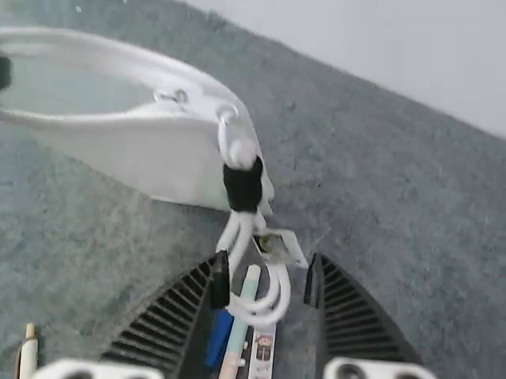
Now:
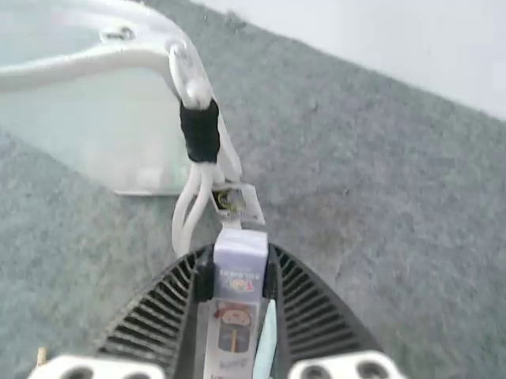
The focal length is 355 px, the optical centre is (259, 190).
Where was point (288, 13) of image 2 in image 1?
[267, 13]
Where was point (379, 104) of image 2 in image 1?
[352, 104]
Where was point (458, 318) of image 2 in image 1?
[415, 301]
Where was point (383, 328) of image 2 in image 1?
hidden
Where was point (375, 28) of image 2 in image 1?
[349, 32]
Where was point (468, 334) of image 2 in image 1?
[424, 315]
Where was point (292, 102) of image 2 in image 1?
[271, 100]
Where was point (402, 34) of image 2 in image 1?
[373, 39]
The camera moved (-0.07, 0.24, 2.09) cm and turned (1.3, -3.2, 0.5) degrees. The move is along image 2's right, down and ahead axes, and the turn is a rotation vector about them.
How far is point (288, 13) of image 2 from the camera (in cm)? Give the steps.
In image 1: (267, 13)
Lens distortion: small
Without the rotation = (267, 13) rotated by (-1.3, 3.2, -0.5) degrees = (285, 22)
Parallax in y = 22 - 13 = 9 px, too small to triangulate
Depth ≈ 43.4 cm
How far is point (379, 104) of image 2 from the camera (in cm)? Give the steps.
In image 1: (352, 104)
Lens distortion: small
Without the rotation = (352, 104) rotated by (-1.3, 3.2, -0.5) degrees = (372, 110)
Parallax in x = 372 - 379 = -7 px, too small to triangulate
Depth ≈ 38.8 cm
